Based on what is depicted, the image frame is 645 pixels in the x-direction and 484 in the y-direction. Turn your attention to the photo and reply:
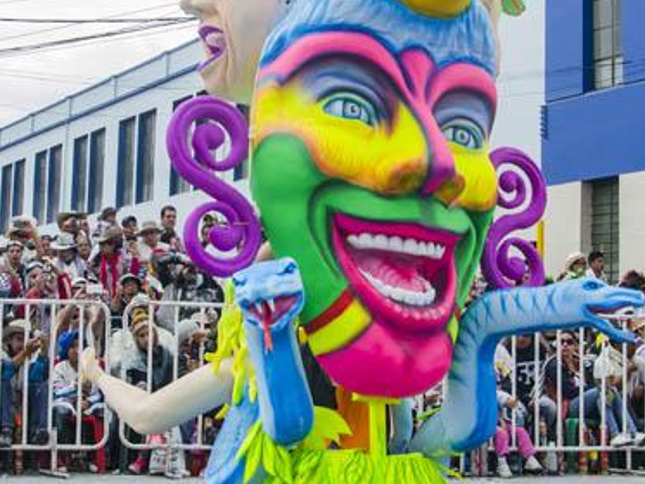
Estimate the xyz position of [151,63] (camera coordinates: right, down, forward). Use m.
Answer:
(-4.47, -4.67, 36.39)

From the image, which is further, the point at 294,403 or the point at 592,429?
the point at 592,429

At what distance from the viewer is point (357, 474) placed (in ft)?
21.4

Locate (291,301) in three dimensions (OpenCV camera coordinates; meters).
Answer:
(-0.13, 0.25, 5.99)

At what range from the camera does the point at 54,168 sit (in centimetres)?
4585

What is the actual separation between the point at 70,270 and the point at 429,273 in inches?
250

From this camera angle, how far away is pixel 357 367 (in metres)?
6.35

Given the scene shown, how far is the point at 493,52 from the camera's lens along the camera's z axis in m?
6.95

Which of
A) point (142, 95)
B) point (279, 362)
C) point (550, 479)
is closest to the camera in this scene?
point (279, 362)

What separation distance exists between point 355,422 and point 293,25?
190 cm

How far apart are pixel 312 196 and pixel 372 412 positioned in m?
1.07

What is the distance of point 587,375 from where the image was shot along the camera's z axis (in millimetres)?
11869

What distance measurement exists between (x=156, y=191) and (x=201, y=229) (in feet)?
98.1

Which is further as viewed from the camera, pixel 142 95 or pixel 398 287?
pixel 142 95

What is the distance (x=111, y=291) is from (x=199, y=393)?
5209 mm

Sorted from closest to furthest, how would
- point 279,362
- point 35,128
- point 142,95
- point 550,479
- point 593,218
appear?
point 279,362 < point 550,479 < point 593,218 < point 142,95 < point 35,128

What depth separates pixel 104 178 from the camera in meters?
40.0

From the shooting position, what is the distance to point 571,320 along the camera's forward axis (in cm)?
660

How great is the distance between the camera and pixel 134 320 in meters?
10.5

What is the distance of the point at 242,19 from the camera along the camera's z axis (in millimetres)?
6874

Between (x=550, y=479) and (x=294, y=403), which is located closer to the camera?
(x=294, y=403)

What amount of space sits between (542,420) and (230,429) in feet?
16.9

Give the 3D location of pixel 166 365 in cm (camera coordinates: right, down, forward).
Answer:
(-119, 94, 1068)
